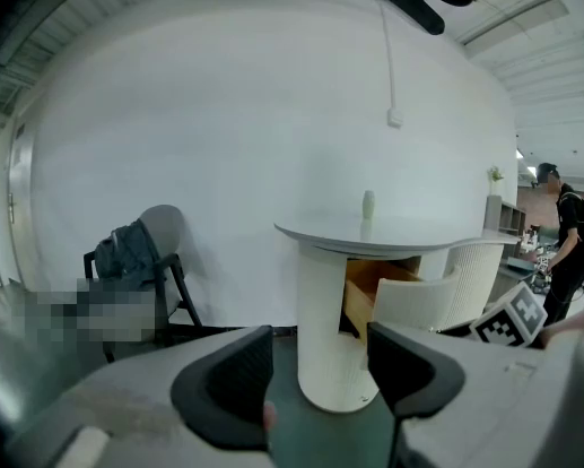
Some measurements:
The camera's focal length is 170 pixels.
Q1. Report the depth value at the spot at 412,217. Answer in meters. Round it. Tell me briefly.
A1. In this image, the depth of the spot at 412,217 is roughly 0.86 m.

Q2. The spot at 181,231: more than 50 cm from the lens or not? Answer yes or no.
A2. yes

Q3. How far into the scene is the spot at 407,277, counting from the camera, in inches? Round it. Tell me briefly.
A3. The spot at 407,277 has a depth from the camera of 16 in.

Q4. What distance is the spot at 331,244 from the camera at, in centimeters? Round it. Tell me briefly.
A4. Seen from the camera, the spot at 331,244 lies at a depth of 29 cm.

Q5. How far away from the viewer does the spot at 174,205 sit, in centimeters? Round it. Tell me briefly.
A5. The spot at 174,205 appears at a camera distance of 77 cm.

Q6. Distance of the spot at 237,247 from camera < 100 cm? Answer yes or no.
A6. yes

